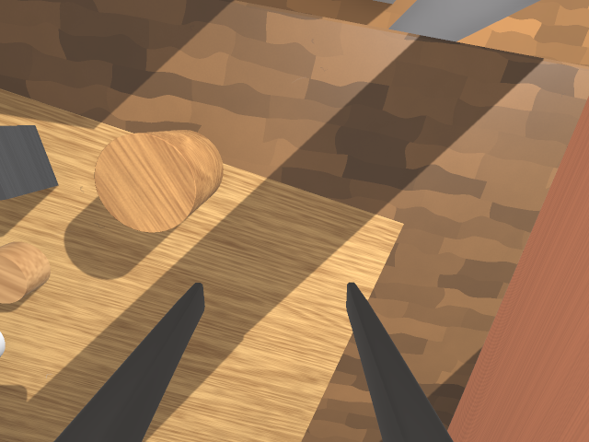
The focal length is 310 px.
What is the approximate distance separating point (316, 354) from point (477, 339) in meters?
0.129

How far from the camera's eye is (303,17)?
0.180m

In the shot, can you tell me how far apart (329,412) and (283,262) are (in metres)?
0.149

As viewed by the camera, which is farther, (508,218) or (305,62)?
(508,218)

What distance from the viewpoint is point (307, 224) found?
0.219 metres

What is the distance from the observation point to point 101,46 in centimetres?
18.5

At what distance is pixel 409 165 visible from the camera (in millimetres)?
206

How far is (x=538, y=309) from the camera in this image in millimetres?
326

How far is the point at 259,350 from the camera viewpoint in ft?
0.826

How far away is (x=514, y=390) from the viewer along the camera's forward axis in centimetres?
34.0

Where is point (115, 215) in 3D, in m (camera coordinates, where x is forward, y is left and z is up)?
(0.154, 0.089, 0.003)

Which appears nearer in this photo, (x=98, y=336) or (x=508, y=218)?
(x=508, y=218)

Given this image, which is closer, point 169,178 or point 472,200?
point 169,178

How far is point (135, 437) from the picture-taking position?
0.090 m

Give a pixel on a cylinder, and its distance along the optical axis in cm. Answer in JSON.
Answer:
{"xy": [157, 178], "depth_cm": 14.8}

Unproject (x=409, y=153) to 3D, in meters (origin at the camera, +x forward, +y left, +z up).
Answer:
(0.203, -0.075, 0.044)

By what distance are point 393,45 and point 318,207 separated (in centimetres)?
10.8

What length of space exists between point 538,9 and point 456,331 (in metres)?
0.916
